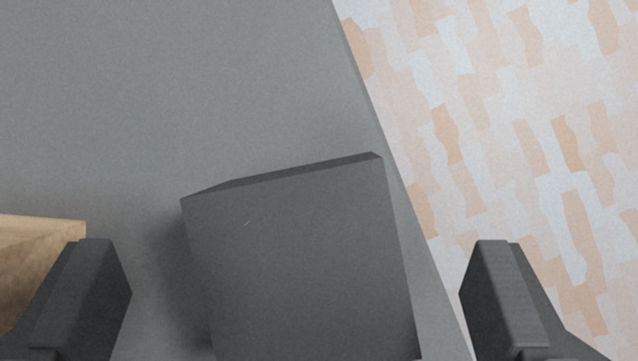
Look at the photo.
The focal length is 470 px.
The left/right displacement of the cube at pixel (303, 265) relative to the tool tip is 0.2 centimetres right.
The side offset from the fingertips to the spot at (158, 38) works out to 5.0 centimetres left.
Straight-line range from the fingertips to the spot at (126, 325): 9.7 centimetres.
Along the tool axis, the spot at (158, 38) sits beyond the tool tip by 8.7 centimetres.
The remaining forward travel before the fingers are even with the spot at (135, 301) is 3.1 centimetres.
